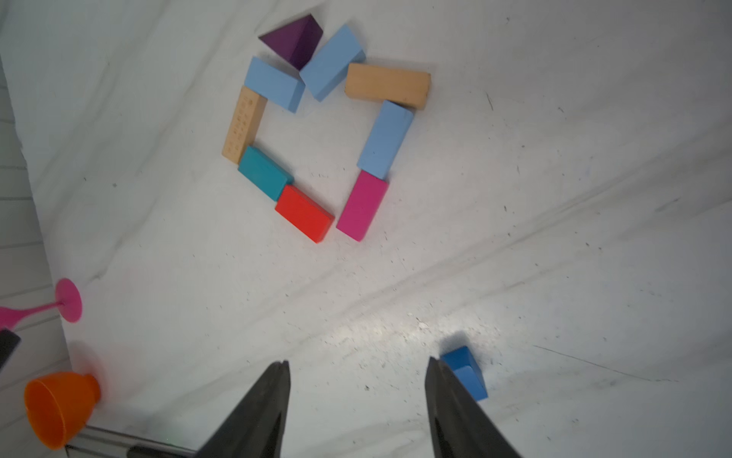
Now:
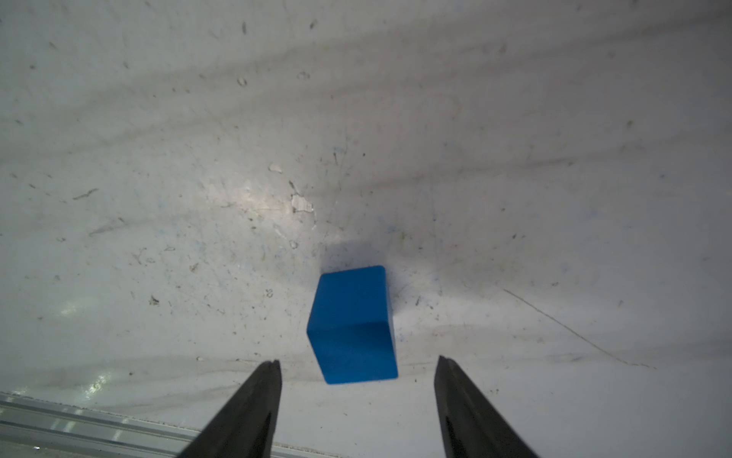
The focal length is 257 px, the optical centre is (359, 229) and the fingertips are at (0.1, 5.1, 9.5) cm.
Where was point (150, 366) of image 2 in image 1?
[363, 434]
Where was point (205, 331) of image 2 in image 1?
[390, 402]
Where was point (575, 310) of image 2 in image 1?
[582, 349]
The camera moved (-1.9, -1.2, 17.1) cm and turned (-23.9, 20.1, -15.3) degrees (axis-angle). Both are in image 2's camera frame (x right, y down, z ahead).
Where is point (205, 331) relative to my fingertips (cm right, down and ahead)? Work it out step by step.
In image 1: (390, 402)
Lens distortion: small, but non-square pixels can throw off triangulation
Depth ≈ 13.8 cm
Right of the camera ≈ -8.3 cm
Down from the camera ≈ 5.1 cm
From the fingertips = (right, down, depth) - fingertips = (-8.3, 5.1, 13.8) - (0.1, 5.1, 9.5) = (-8.4, 0.0, 4.3) cm
Between the fingers? no
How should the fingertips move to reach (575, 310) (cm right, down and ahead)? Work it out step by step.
In image 1: (582, 349)
Lens distortion: small
Corrected for the turn = (582, 349) rotated by (23.9, -20.1, 15.3) degrees = (427, 254)
Parallax in x = 427 - 575 = -148 px
Pixels from centre = 427 - 359 = 68 px
Depth = (focal length * move right - pixels from centre * move ahead) / parallax = (257 * (-1.9) - 68 * 17.1) / (-148) = (-488.3 - 1162.8) / (-148) = -1651.1 / (-148) = 11.2 cm
Right of the camera ≈ 9.4 cm
Down from the camera ≈ 3.3 cm
From the fingertips = (right, down, depth) - fingertips = (9.4, 3.3, 11.2) - (0.1, 5.1, 9.5) = (9.3, -1.8, 1.7) cm
Between the fingers? no
